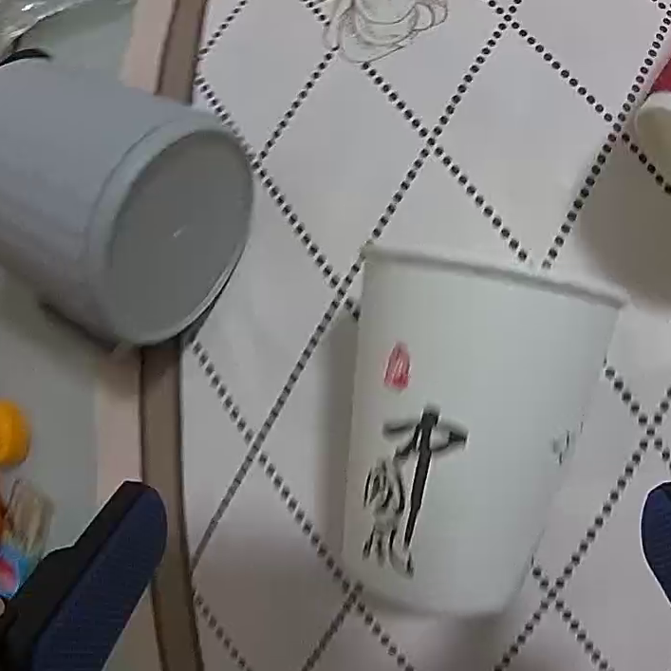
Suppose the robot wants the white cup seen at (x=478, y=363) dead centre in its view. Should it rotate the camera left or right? Right.
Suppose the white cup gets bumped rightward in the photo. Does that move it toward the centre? No.
